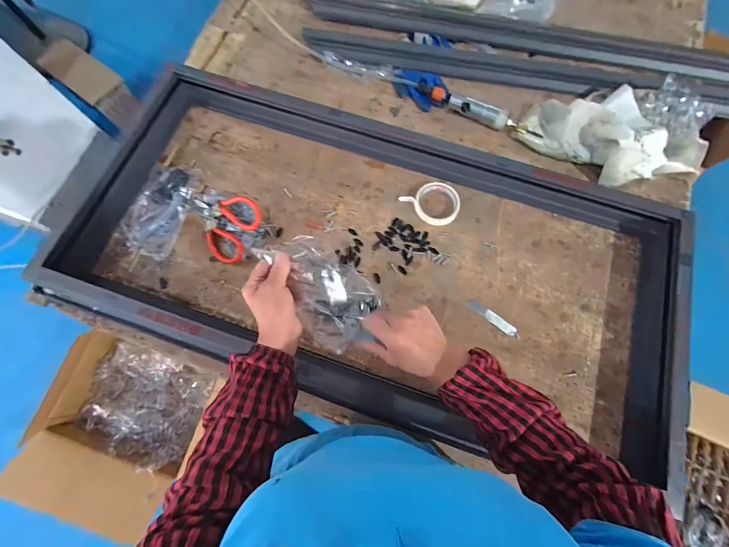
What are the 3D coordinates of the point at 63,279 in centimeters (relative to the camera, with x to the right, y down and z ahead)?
(-52.7, 1.0, 56.9)

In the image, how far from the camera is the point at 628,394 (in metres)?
0.580

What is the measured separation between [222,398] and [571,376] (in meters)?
0.579

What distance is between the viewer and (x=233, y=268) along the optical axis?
62.4 cm

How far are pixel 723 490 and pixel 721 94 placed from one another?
1.270m

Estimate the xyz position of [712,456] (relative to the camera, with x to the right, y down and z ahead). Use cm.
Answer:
(118.8, 62.3, 106.5)

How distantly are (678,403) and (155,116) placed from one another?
1109 millimetres

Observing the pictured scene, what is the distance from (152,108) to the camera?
69.6cm

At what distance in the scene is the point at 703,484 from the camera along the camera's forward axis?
42.40 inches

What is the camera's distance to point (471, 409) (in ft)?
1.283

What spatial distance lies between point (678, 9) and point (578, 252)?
78.5 cm

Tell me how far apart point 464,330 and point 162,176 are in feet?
2.260

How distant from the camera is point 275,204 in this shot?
0.672 meters

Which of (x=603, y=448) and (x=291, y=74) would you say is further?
(x=291, y=74)

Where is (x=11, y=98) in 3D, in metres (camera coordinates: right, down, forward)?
(-1.267, -0.630, 1.173)

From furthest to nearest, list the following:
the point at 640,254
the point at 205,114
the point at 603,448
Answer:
the point at 205,114 → the point at 640,254 → the point at 603,448

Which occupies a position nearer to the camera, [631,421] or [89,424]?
[631,421]

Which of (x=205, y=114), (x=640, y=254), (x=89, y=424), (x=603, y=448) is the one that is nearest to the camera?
(x=603, y=448)

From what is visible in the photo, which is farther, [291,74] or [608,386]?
[291,74]

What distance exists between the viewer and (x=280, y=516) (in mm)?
229

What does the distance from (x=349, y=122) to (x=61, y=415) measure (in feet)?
4.664

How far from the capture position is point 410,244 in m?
0.651

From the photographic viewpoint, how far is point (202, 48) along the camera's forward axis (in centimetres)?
81.0
